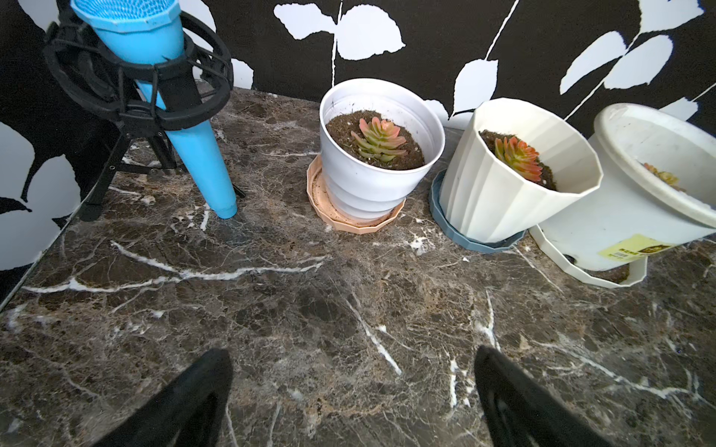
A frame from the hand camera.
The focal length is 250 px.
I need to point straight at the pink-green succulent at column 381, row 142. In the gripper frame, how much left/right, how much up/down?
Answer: 32 millimetres right, 34 millimetres up
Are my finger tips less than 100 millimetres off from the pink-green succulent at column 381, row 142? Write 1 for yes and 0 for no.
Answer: 0
